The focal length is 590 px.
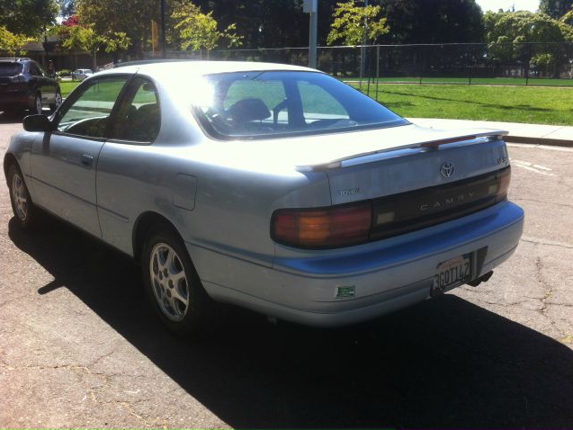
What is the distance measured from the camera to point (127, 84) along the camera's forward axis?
400 cm

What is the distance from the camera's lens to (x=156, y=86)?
3.66 meters

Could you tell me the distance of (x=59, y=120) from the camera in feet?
15.4

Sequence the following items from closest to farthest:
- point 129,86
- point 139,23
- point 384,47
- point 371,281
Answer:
point 371,281
point 129,86
point 384,47
point 139,23

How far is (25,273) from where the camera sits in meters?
4.64

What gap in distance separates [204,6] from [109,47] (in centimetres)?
1705

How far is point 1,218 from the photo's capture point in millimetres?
6271

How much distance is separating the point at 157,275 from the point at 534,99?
21.0 meters

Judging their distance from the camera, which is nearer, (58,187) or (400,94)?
(58,187)

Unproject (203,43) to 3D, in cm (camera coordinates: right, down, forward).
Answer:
(-405, -838, 2884)

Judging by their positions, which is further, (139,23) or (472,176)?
(139,23)

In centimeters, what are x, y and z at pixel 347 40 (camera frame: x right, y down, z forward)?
(220, -629, 2119)

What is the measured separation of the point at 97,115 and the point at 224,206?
6.73ft

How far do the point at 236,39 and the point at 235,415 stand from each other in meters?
37.0

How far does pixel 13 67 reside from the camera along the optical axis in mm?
16885

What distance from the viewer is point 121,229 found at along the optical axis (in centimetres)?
378

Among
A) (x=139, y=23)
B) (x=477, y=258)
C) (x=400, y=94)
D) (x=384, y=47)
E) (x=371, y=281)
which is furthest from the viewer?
(x=139, y=23)

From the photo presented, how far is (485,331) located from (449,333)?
9.0 inches

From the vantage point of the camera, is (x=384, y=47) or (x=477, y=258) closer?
(x=477, y=258)

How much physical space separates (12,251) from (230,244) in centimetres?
306

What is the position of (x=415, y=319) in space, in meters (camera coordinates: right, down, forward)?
(0.83, 0.68, 3.82)

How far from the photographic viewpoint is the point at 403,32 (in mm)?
61822

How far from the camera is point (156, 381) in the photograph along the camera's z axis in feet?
10.1
